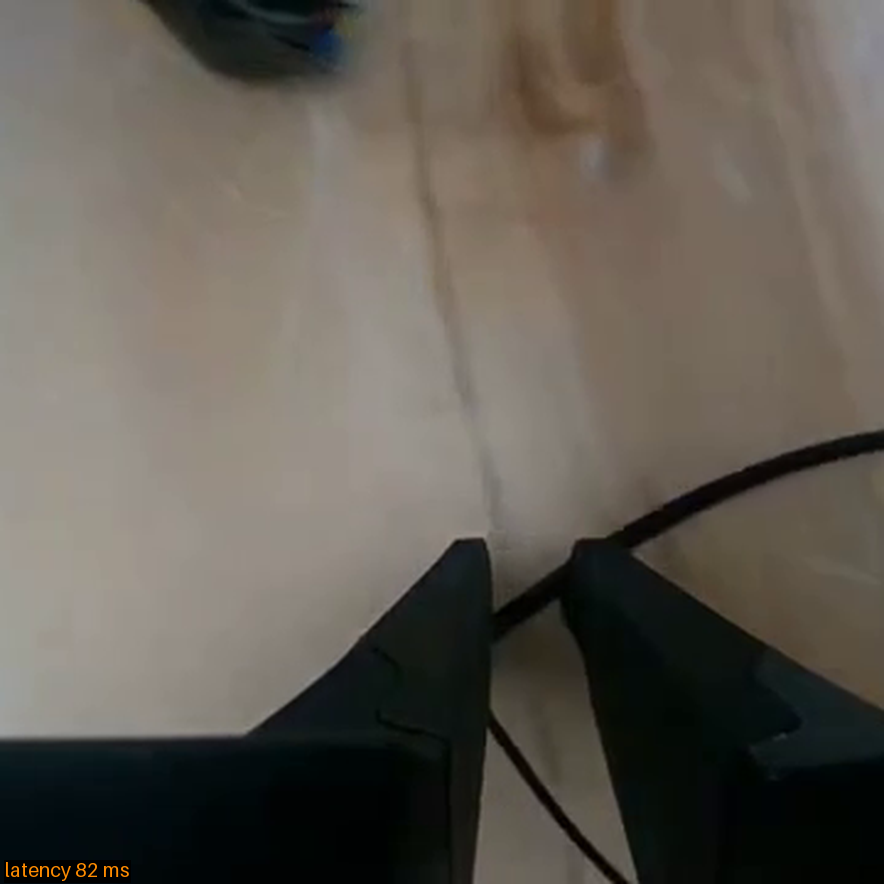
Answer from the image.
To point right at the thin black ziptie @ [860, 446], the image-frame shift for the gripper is up.
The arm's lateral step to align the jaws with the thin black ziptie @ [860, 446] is four centimetres to the right.
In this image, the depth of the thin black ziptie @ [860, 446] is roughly ten centimetres.
